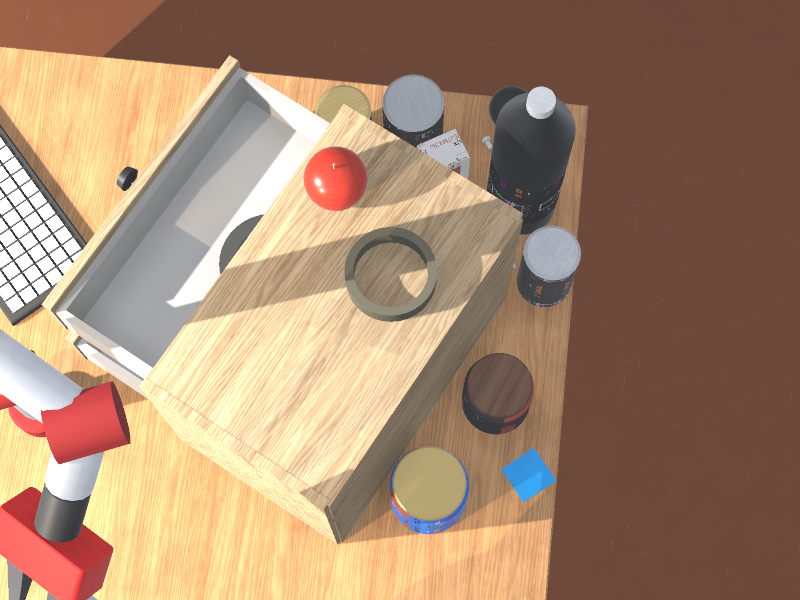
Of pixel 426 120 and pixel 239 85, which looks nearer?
pixel 239 85

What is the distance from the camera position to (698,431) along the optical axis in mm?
2684

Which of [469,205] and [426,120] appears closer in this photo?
[469,205]

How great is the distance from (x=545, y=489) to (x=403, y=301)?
364mm

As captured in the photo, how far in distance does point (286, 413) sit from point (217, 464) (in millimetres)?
307

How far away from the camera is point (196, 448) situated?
175.6cm

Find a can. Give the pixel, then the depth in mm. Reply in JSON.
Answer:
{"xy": [548, 266], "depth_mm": 1712}

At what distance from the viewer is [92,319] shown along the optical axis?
161.9 cm

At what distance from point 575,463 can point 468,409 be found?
0.98 m

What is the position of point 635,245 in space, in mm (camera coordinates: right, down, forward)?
(438, -101, 2782)

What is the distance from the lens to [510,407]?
1.70m

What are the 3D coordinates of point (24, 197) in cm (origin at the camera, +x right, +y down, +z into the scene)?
(-46.5, -12.7, 185.2)

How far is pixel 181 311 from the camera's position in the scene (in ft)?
5.32

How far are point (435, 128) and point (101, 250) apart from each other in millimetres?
447

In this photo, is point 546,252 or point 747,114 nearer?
point 546,252

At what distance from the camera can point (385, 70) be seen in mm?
2884

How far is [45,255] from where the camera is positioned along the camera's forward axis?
6.015 feet

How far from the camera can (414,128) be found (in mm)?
1775
